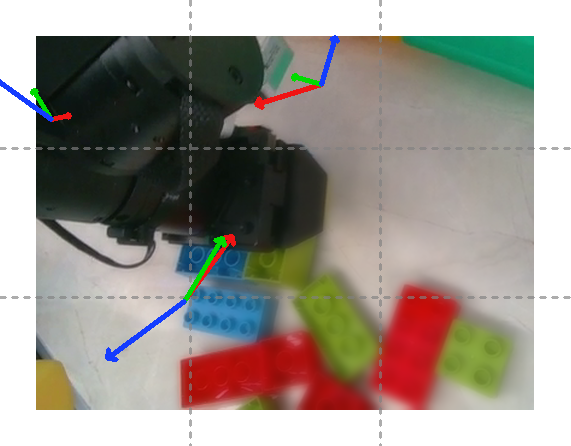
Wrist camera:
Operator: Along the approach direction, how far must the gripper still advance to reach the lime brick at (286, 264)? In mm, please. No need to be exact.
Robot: 189 mm
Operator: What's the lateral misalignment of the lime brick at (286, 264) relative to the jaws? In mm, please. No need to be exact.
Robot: left by 9 mm
